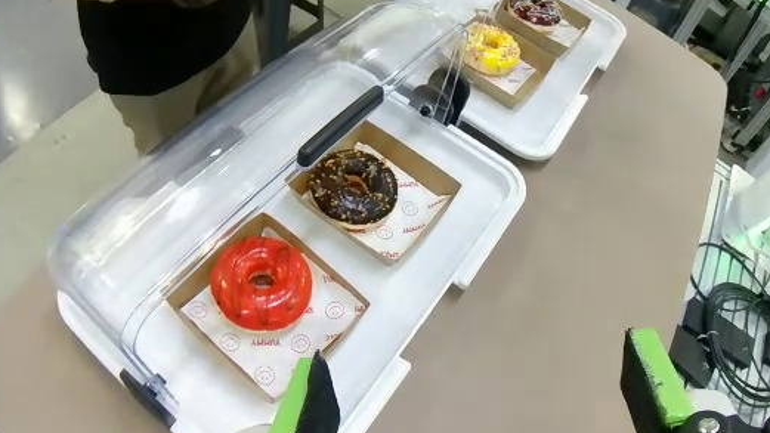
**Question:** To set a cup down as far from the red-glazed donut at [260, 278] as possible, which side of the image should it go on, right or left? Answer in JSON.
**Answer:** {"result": "right"}

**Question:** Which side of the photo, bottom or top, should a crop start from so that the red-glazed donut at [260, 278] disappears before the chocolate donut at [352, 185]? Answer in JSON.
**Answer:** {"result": "bottom"}

